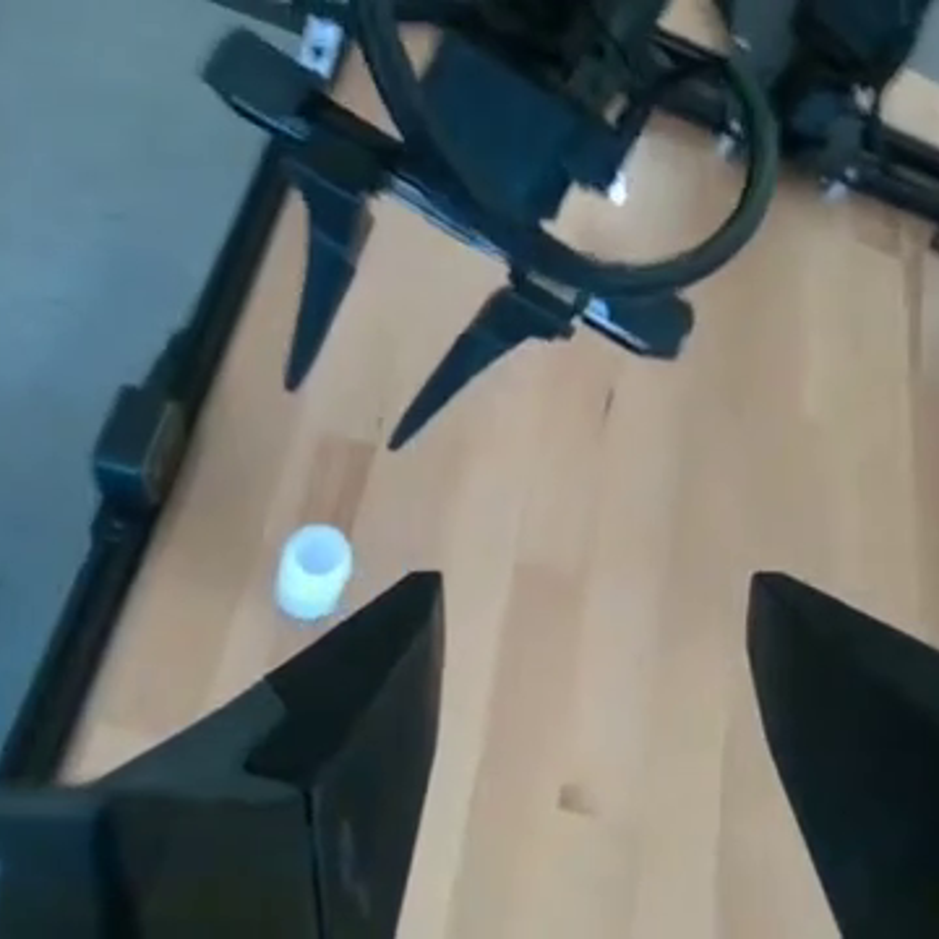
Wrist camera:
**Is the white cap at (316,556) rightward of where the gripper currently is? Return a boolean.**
false

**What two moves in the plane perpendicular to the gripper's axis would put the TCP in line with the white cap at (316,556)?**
left by 100 mm, down by 124 mm

